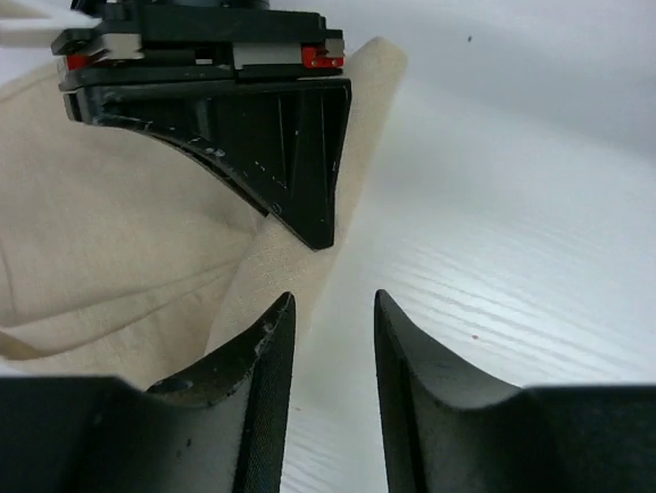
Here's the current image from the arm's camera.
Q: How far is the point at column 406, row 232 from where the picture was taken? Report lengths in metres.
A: 0.241 metres
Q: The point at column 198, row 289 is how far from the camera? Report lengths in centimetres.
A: 24.1 centimetres
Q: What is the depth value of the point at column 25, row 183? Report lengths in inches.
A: 10.4 inches
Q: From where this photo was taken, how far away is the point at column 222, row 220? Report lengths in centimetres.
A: 25.0 centimetres
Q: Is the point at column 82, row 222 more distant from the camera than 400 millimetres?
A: No
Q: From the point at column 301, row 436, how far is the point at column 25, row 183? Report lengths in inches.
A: 8.5 inches
